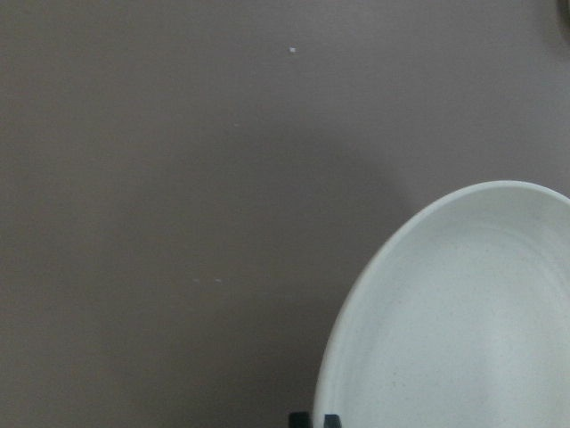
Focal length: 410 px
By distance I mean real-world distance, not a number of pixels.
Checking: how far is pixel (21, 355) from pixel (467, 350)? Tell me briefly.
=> Around 226 mm, point to point.
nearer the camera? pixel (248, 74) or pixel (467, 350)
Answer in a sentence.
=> Pixel (467, 350) is nearer the lens.
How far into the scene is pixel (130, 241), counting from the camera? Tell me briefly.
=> Approximately 233 mm.
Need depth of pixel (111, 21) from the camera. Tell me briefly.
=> About 238 mm from the camera.
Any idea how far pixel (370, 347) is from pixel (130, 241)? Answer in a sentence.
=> I'd say 141 mm.
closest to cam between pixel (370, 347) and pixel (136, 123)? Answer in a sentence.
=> It looks like pixel (370, 347) is nearer.
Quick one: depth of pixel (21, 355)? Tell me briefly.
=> Roughly 210 mm.
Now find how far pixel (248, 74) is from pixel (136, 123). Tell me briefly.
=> Around 74 mm.
